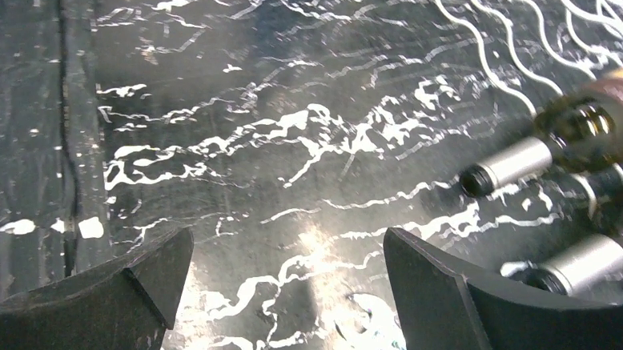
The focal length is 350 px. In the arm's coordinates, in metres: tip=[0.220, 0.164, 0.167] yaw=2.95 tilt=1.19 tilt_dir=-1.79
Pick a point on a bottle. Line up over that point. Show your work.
Bottle: at (580, 140)
Spot straight below the gripper: (275, 267)
Error right in the picture ≈ 0.242 m
Error up in the picture ≈ 0.093 m
Picture right, in the arm's axes = (cos(yaw), sin(yaw)) = (cos(2.95), sin(2.95)) = (-0.982, 0.190)
Picture up, in the arm's axes = (-sin(yaw), cos(yaw)) = (-0.190, -0.982)
Move = error right * picture right + error up * picture up = 0.242 * (-0.982, 0.190) + 0.093 * (-0.190, -0.982) = (-0.255, -0.045) m
Target = tip + move = (0.220, 0.164) + (-0.255, -0.045) = (-0.035, 0.119) m
Length of the move = sqrt((-0.255)^2 + (-0.045)^2) = 0.259 m
Lined up to begin with (within 0.02 m)? 0.259 >= 0.02, so no
